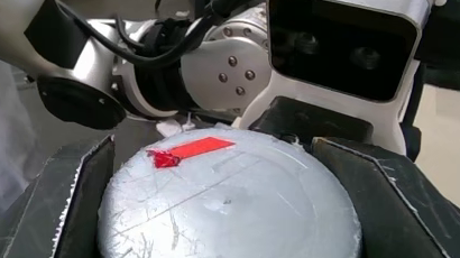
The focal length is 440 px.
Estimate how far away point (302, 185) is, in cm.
8.1
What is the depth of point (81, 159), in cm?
8.0
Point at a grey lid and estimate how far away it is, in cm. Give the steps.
Location: (230, 247)
Endpoints: (99, 242), (359, 242)
Size in pixels = 359 - 99 = 260 px
Physical size ≈ 4.2 cm
Depth = focal length × physical size / size in pixels = 440 × 4.2 / 260 = 7.1 cm
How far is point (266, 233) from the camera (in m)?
0.07
